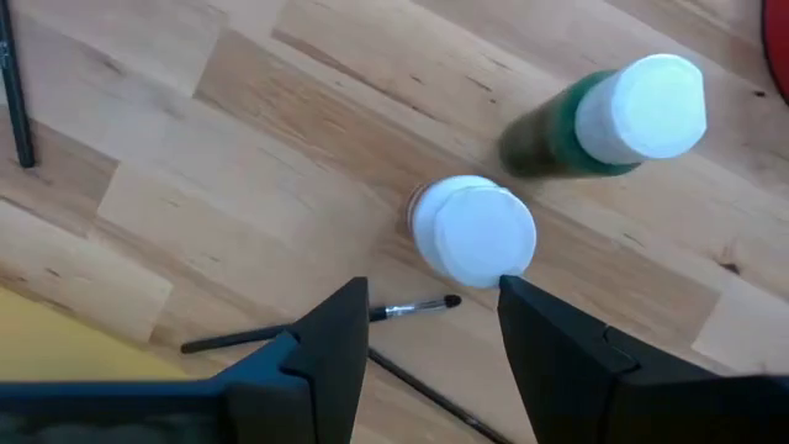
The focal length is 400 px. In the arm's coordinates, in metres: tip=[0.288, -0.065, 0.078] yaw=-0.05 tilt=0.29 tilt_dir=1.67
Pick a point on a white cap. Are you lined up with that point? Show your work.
White cap: at (642, 110)
Spot straight below the gripper: (431, 245)
Error right in the image ≈ 0.052 m
Error up in the image ≈ 0.049 m
Image right, in the arm's axes = (cos(yaw), sin(yaw)) = (cos(-0.05), sin(-0.05)) = (0.999, -0.050)
Image up, in the arm's axes = (-sin(yaw), cos(yaw)) = (0.050, 0.999)
Move = error right · image right + error up · image up = 0.052 · (0.999, -0.050) + 0.049 · (0.050, 0.999) = (0.054, 0.046) m
Goal = tip + move = (0.288, -0.065) + (0.054, 0.046) = (0.342, -0.019) m
Distance to move = √(0.054² + 0.046²) = 0.071 m
Lined up (within 0.02 m)? 0.071 ≥ 0.02, so no
